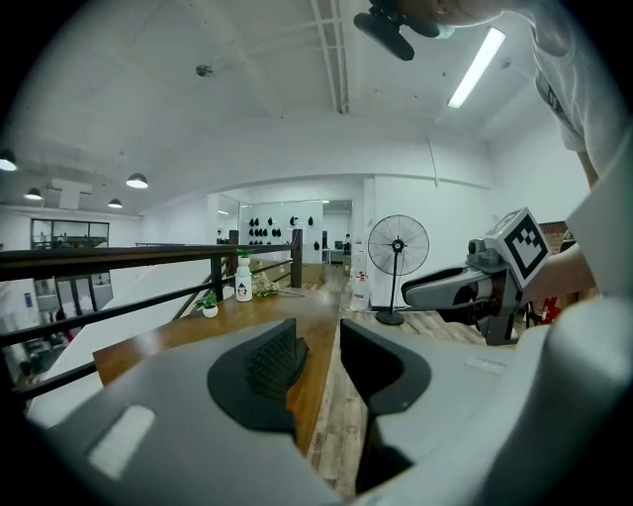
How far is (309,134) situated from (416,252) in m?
2.495

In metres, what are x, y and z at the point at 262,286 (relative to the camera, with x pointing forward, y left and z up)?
(0.830, 0.333, -0.218)

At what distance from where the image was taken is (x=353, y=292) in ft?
7.816

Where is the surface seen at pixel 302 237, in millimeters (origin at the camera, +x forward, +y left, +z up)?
(2418, 279, 189)

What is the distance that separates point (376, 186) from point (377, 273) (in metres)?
1.338

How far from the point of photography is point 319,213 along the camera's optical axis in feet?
13.271

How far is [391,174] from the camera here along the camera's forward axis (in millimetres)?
2002

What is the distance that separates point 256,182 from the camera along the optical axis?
240.4 cm

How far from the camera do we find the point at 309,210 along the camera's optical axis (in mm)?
4072

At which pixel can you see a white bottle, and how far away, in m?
(242, 289), 0.696 m

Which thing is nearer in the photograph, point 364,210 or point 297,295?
point 297,295

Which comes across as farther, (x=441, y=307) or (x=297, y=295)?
(x=297, y=295)

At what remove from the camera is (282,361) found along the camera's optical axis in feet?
0.286

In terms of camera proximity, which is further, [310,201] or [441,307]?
[310,201]

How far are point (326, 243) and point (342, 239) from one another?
58.9 centimetres

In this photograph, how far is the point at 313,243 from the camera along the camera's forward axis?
411.5 centimetres

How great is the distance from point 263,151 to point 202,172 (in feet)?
5.260

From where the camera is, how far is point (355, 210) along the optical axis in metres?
3.746
